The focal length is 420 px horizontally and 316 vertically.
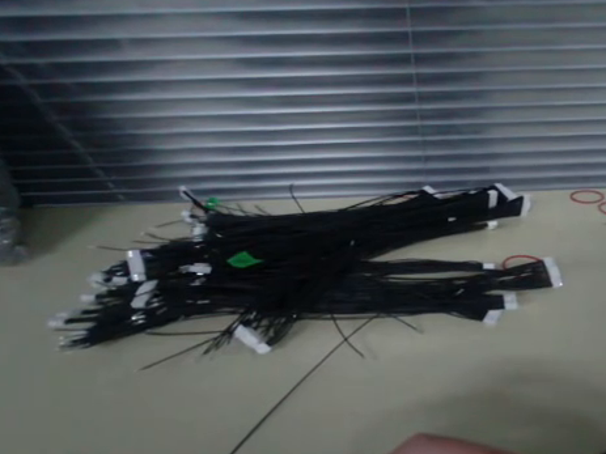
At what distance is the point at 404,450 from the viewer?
0.127m

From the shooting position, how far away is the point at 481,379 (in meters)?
0.224

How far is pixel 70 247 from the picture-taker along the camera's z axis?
1.568ft

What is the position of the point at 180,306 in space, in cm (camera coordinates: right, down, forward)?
(-8.1, 7.6, 33.4)

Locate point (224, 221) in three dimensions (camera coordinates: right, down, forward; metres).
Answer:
(-0.072, -0.006, 0.469)

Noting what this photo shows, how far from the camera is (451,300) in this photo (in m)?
0.289

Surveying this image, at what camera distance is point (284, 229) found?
41.3cm

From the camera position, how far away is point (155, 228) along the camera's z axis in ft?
1.664

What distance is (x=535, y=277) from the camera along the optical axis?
286 millimetres

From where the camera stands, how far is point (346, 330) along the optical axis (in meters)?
0.283

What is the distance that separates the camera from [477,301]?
0.283 m

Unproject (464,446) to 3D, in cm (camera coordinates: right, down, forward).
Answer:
(4.9, 9.5, 11.9)
